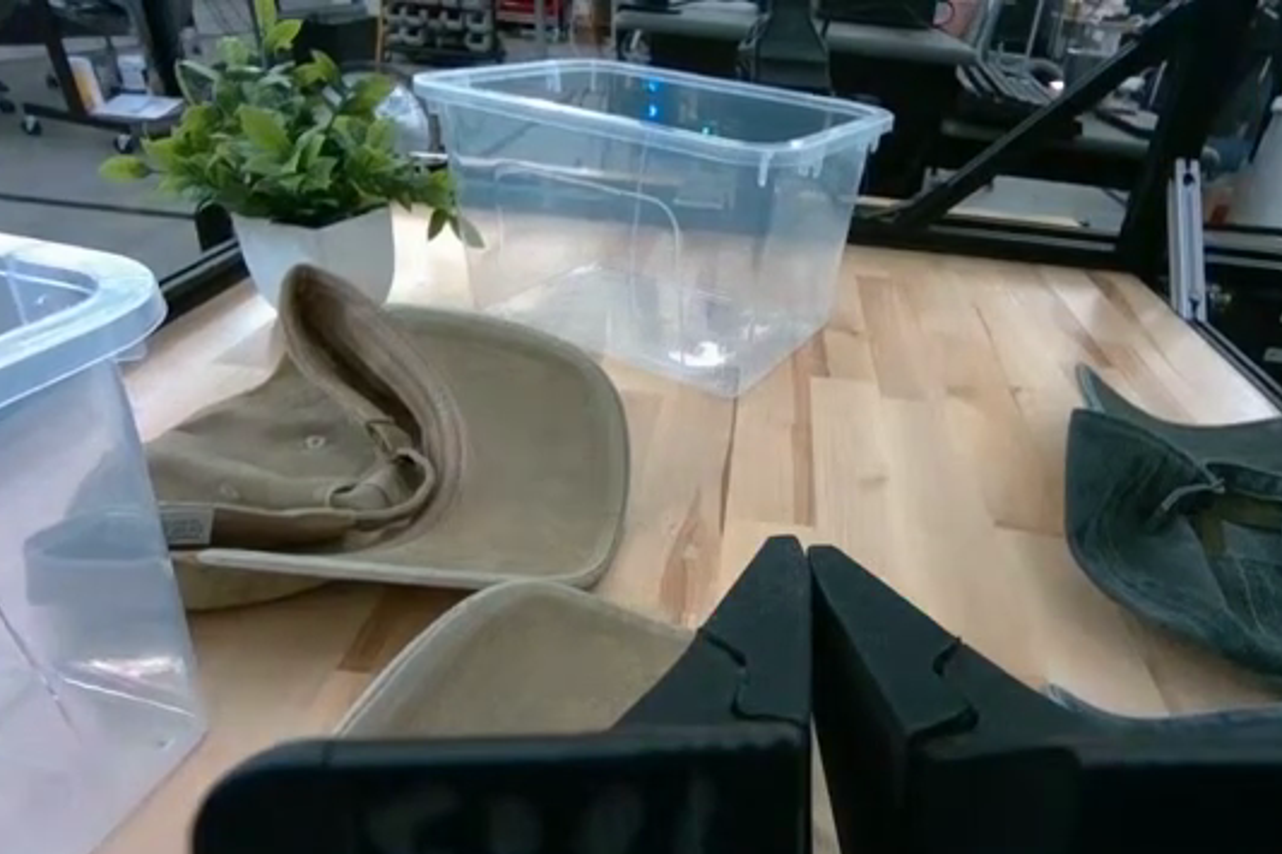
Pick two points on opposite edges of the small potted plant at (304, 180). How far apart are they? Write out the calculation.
Actual span ≈ 15.5 cm
Opposite edges: (245, 258), (384, 77)
Span in pixels = √((384 − 245)² + (258 − 77)²) = 228 px
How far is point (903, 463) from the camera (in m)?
0.45
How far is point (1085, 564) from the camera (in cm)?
36.6
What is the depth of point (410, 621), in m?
0.31
